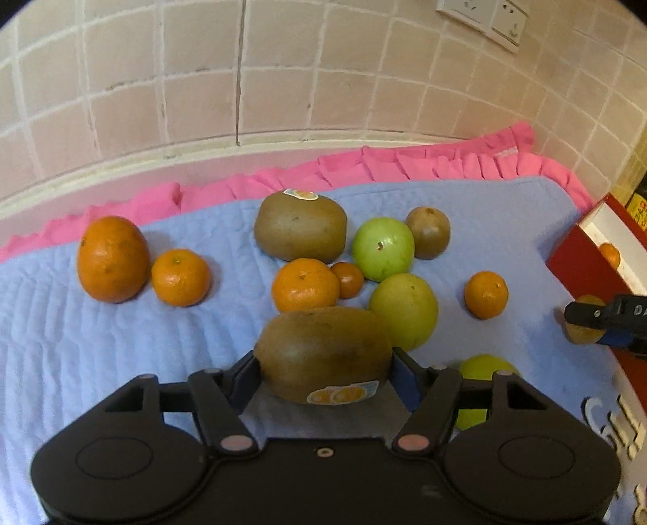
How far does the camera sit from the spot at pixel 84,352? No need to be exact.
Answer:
That's 14 centimeters.
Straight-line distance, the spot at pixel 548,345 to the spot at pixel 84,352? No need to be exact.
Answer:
Best guess: 35 centimeters.
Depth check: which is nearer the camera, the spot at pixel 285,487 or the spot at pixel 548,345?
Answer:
That would be the spot at pixel 285,487.
